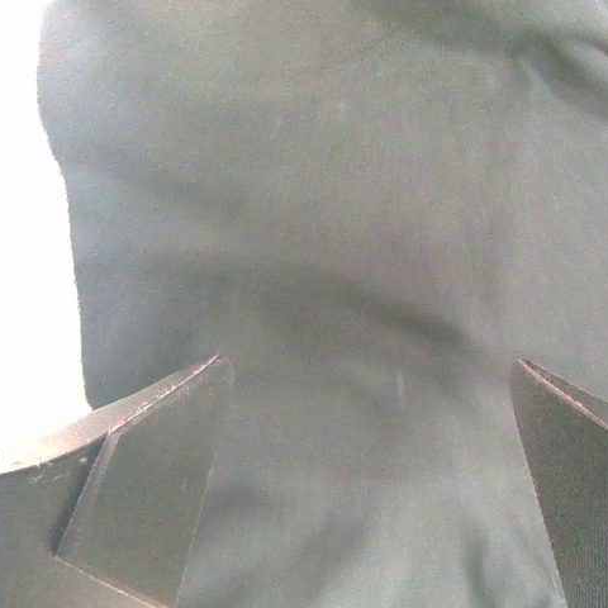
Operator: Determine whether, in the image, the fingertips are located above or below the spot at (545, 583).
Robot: Above.
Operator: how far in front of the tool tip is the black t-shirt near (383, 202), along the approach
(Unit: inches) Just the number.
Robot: 2.5
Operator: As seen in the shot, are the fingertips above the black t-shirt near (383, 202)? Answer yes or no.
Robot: No.
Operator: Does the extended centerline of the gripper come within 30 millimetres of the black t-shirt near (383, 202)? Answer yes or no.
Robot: Yes.
